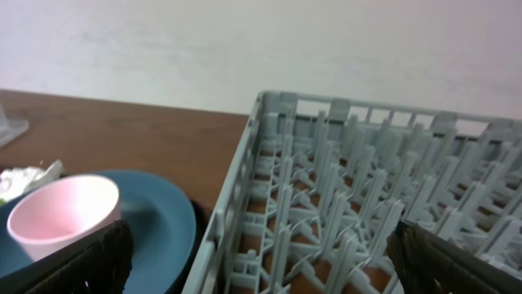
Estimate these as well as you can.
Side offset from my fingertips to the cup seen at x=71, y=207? 6.9 in left
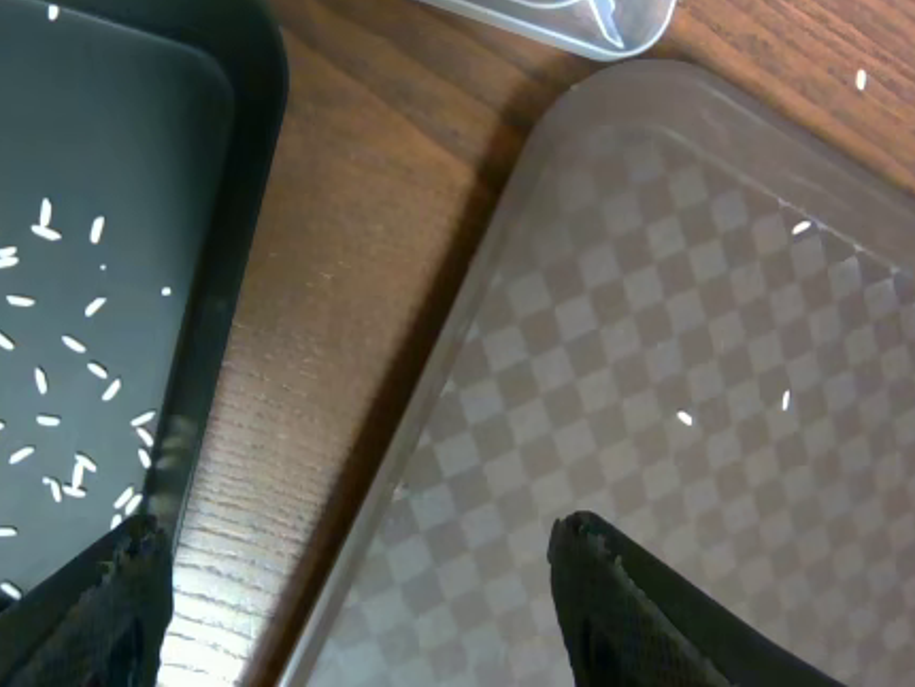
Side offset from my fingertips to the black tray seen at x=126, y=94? 2.3 in left
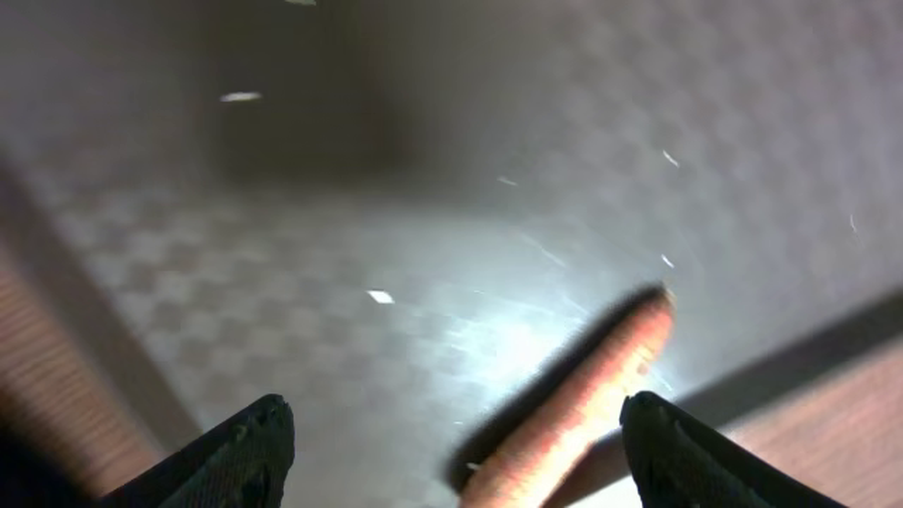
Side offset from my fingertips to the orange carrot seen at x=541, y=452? 1.4 in right
